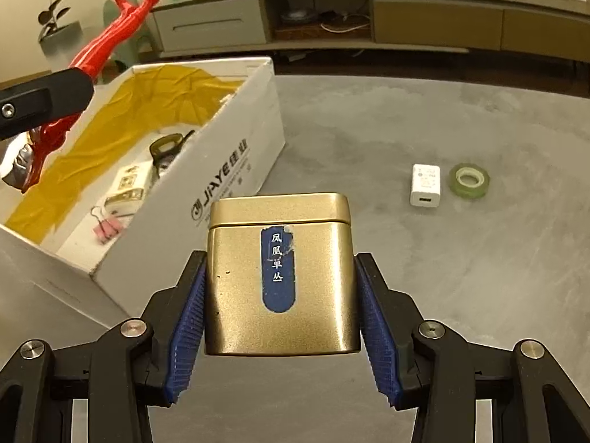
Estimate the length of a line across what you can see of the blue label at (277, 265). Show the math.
Physical size ≈ 2.7 cm
Endpoints: (276, 225), (279, 313)
Size in the image = √((279 − 276)² + (313 − 225)²) = 88 px
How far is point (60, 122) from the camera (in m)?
0.13
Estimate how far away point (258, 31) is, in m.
1.59
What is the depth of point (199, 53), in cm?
175.5
